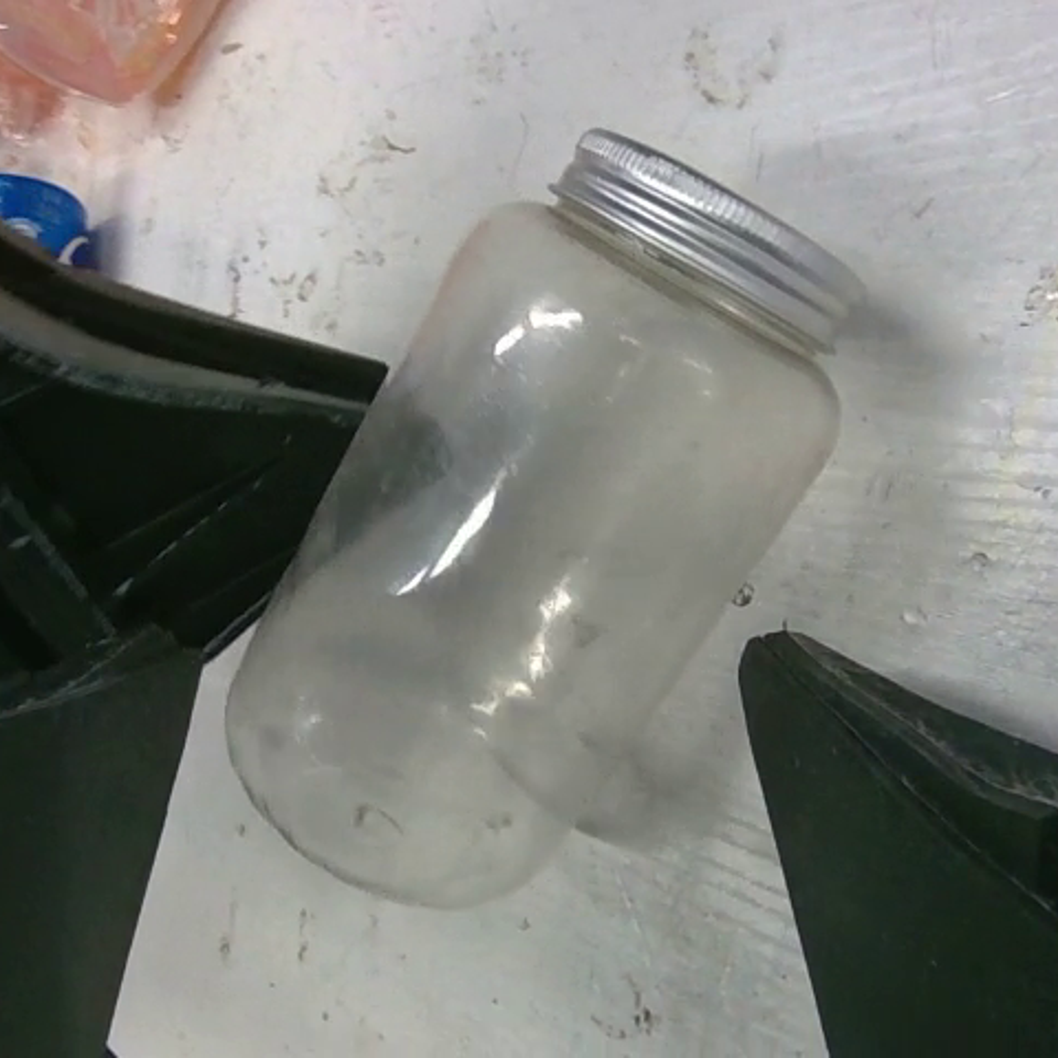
Splitting the image down the middle and listing items per half, on which half's list, left or right, does the silver screw lid not appear?
left
If the robot kept only the right half of the image, would the silver screw lid still be visible?
yes
